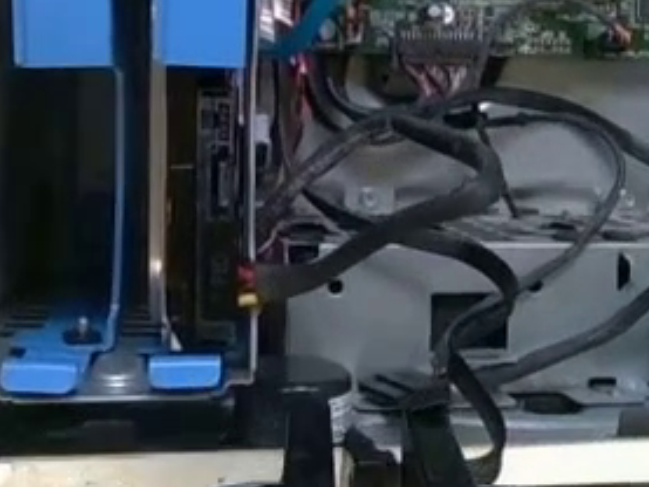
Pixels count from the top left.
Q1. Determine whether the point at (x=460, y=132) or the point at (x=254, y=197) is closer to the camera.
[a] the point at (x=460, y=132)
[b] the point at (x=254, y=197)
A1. [b]

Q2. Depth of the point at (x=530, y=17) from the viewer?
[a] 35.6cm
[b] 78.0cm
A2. [a]

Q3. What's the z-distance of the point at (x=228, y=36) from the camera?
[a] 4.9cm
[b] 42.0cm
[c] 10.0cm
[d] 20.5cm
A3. [d]

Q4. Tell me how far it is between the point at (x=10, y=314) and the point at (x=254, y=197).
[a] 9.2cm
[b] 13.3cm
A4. [a]

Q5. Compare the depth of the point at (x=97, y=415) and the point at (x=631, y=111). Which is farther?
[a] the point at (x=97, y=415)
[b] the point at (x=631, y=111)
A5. [b]

